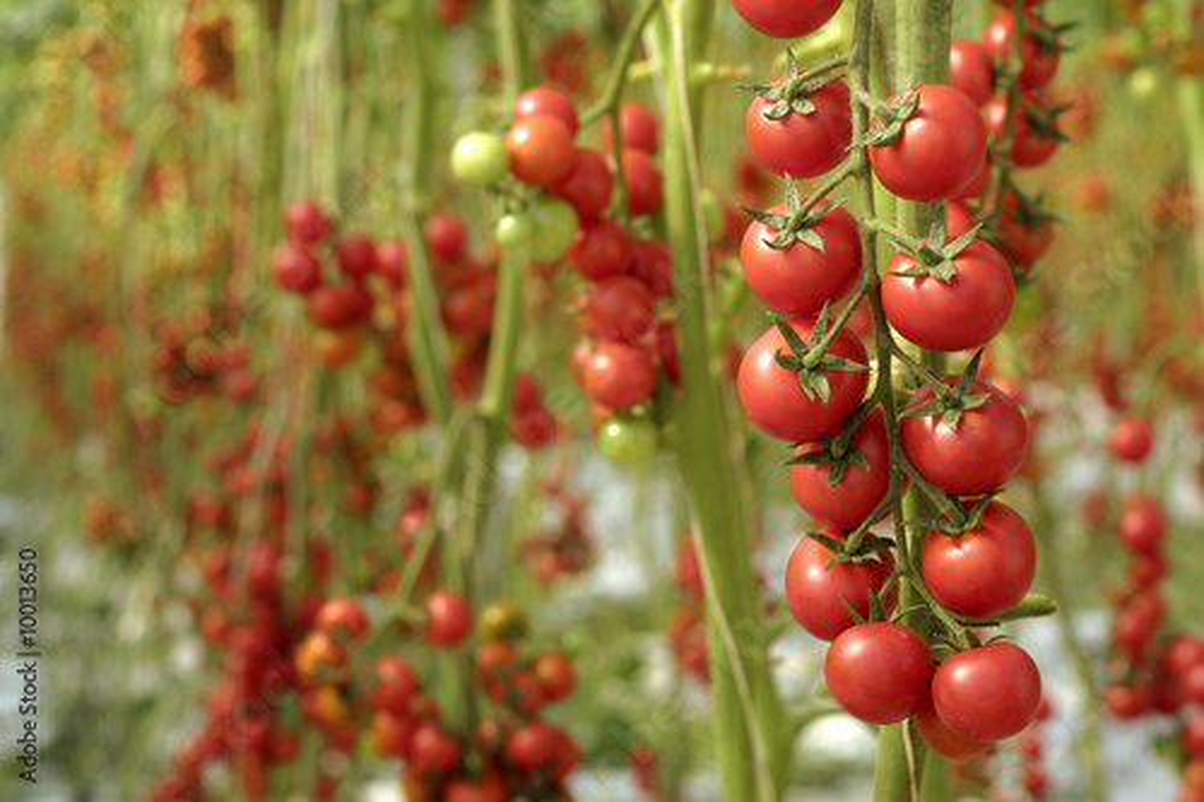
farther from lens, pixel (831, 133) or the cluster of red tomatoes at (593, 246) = cluster of red tomatoes at (593, 246)
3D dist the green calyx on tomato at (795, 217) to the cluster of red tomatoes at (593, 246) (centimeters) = 19
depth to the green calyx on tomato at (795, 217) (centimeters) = 41
